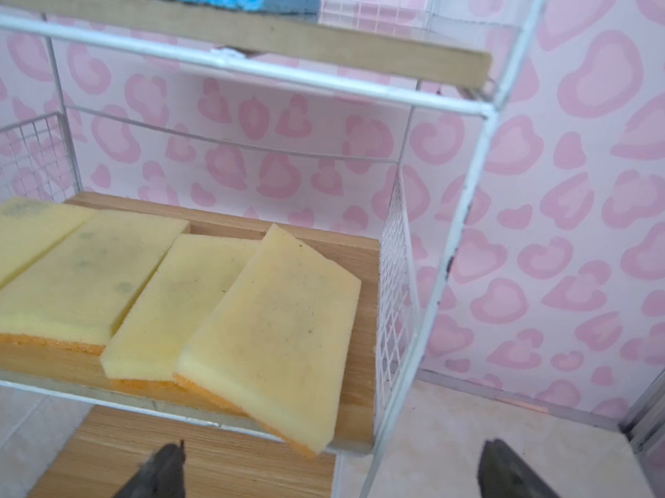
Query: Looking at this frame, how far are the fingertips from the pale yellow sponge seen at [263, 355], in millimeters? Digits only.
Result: 79
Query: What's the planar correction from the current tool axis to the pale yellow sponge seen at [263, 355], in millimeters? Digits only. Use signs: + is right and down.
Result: (-29, 27)
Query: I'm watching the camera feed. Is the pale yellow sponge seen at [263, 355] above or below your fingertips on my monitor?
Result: above
